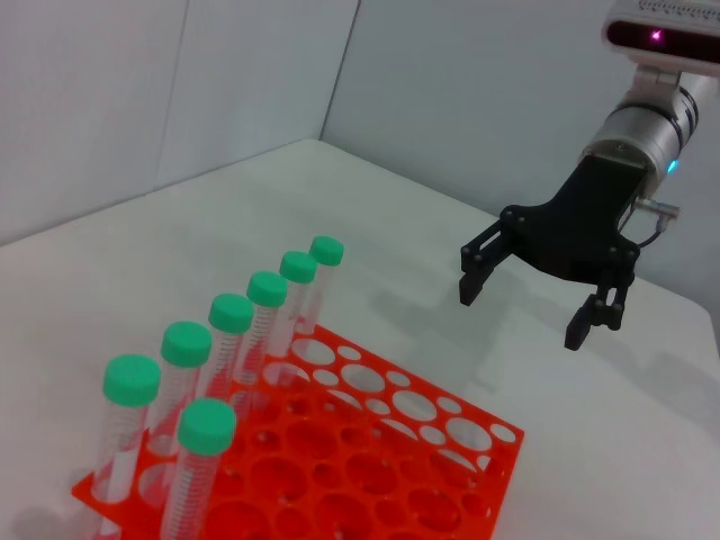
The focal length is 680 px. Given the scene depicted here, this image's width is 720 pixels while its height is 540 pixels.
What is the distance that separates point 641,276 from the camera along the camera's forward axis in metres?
0.900

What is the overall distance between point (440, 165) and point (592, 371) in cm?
40.0

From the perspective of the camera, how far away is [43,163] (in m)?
0.516

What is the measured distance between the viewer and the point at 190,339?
29.1 centimetres

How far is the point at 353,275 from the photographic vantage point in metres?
0.646

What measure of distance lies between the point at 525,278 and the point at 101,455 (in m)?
0.575

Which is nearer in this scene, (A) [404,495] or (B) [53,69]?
(A) [404,495]

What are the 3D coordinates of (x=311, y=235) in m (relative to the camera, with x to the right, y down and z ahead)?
(-0.042, -0.038, 0.694)

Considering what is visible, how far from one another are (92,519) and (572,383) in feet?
1.386

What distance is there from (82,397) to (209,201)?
1.039 ft

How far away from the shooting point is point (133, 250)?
1.838ft

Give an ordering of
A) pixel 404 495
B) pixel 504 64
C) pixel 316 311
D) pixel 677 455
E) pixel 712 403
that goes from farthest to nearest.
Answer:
pixel 504 64, pixel 712 403, pixel 677 455, pixel 316 311, pixel 404 495

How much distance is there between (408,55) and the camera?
896 mm

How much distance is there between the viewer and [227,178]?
75.2cm

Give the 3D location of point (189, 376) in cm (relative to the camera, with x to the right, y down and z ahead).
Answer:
(-7.1, 4.5, 29.8)

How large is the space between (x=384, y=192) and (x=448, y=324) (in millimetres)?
302

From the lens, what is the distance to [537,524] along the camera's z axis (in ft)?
1.398

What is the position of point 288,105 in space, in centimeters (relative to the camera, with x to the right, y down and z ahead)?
(-7.9, -20.7, 84.5)

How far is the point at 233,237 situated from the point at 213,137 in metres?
0.142

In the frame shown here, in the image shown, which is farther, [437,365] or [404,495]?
[437,365]

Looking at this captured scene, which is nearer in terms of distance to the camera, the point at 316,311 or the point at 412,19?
the point at 316,311

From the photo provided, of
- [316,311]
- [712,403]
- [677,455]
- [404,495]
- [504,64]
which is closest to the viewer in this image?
[404,495]

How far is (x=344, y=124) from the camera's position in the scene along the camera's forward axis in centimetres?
96.3
